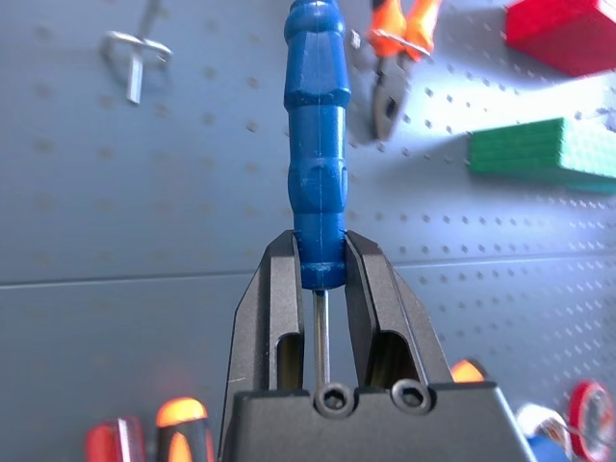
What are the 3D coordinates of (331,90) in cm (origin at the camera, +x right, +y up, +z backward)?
(1.1, 6.0, -16.1)

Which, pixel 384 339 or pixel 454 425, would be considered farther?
pixel 384 339

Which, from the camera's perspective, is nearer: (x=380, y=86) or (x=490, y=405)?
(x=490, y=405)

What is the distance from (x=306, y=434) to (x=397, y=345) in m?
0.05

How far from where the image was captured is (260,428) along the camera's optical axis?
0.09m

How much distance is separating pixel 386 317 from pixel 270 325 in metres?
0.04

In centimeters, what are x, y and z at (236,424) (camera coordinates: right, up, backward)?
(-1.6, -4.4, -8.6)

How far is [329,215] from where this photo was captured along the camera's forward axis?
0.546 feet

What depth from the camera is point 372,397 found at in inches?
3.57

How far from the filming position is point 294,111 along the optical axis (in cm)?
16.6

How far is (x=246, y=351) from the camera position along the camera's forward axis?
4.44 inches

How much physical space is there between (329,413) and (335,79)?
0.428 ft

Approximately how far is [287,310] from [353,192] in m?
0.17

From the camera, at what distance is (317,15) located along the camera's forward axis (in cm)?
16.5

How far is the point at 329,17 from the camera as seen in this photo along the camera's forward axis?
165 millimetres

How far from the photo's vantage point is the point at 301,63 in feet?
0.54

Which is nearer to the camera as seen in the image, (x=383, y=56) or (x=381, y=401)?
(x=381, y=401)

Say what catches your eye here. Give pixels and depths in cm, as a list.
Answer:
- blue-handled screwdriver (317, 144): 16.4 cm
